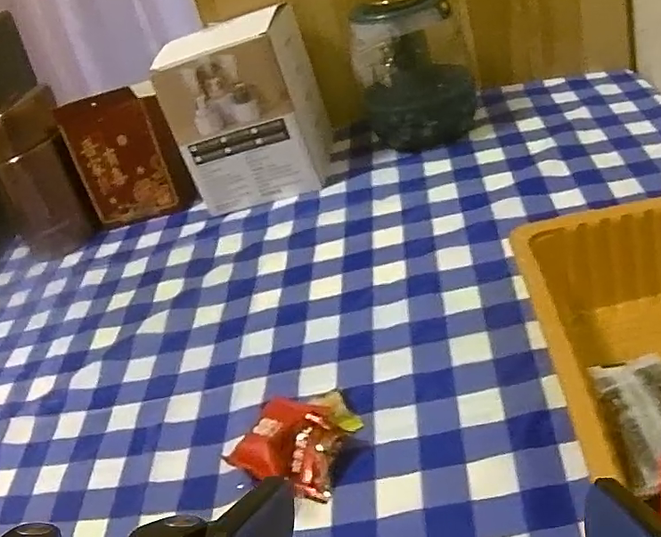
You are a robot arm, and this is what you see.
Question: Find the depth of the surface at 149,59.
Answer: 163.7 cm.

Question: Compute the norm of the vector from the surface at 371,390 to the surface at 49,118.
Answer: 52.4 cm.

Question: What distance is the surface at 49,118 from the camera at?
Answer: 72.2 cm.

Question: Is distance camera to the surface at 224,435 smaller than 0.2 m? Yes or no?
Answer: No.

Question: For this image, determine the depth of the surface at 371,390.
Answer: 44.6 cm.

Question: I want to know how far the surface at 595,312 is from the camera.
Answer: 43.4 cm.

